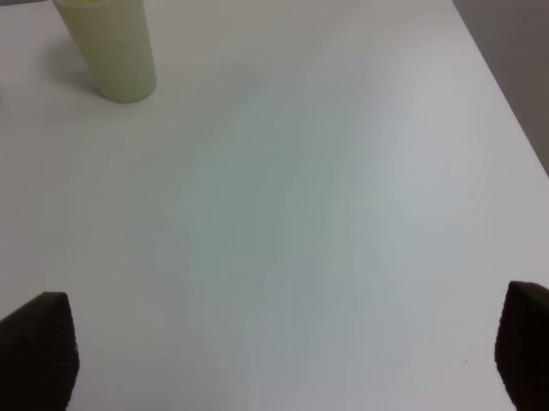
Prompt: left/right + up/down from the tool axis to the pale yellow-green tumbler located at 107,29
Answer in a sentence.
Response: The gripper is lined up with the pale yellow-green tumbler located at 107,29 once it moves 12.7 cm left and 4.2 cm up.

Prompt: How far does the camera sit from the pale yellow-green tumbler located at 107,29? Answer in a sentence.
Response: Relative to the camera, the pale yellow-green tumbler located at 107,29 sits at a depth of 42.2 cm.

